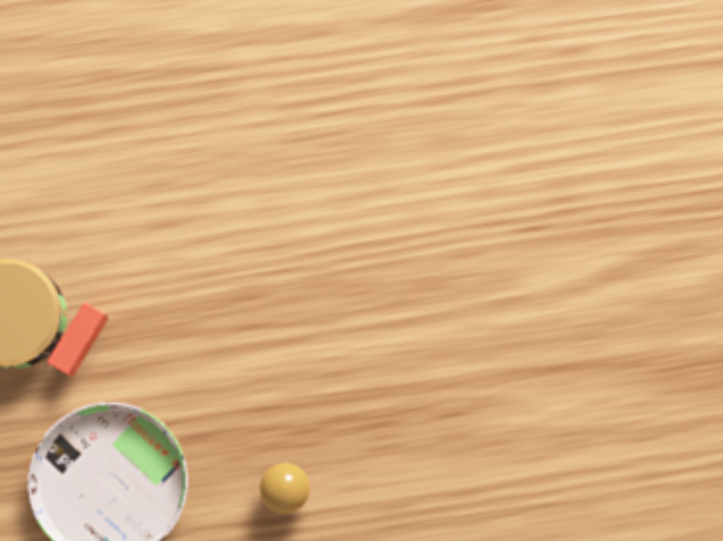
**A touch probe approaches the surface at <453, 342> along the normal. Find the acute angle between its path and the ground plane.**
Roughly 90°

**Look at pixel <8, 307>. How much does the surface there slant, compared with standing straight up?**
Roughly 90°

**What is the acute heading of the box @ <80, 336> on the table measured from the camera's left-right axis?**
Roughly 60°

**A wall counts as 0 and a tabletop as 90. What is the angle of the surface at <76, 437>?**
Roughly 89°

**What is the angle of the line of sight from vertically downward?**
Roughly 10°

